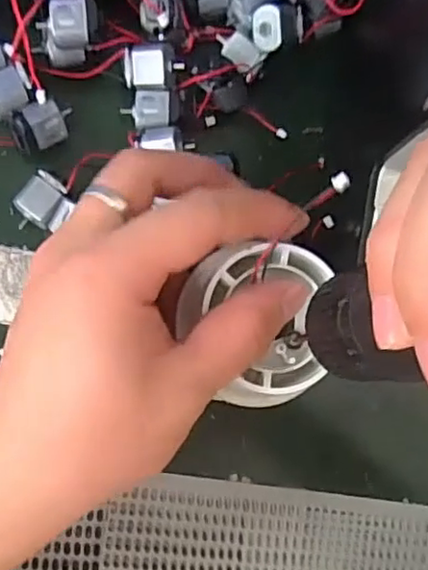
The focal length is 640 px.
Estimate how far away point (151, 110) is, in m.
0.296
